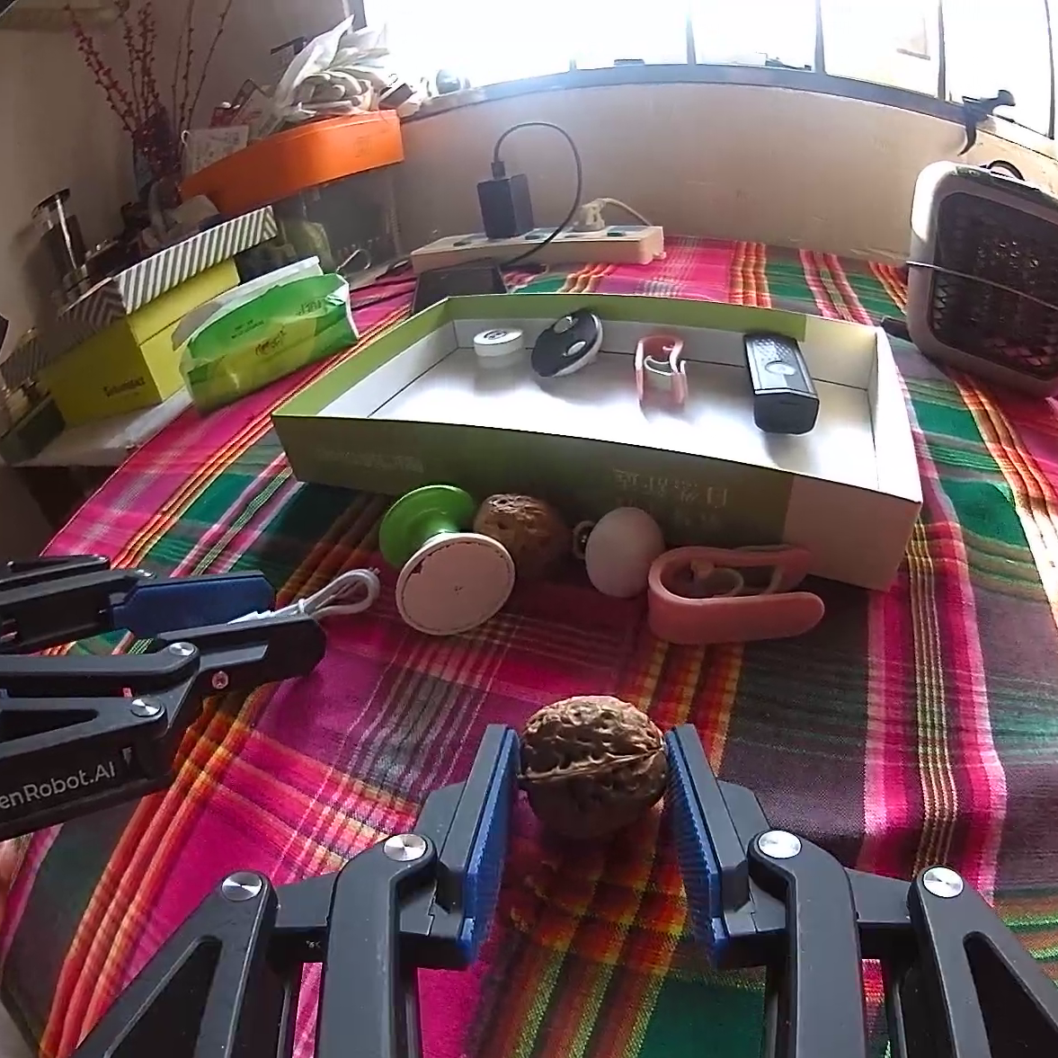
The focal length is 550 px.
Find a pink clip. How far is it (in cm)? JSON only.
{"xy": [721, 613], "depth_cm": 13.9}
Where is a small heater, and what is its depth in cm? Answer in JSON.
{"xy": [1000, 256], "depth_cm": 19.6}
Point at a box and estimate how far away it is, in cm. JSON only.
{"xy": [711, 500], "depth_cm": 15.4}
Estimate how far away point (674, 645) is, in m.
0.151
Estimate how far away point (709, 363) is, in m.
0.261
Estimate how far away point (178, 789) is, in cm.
12.8
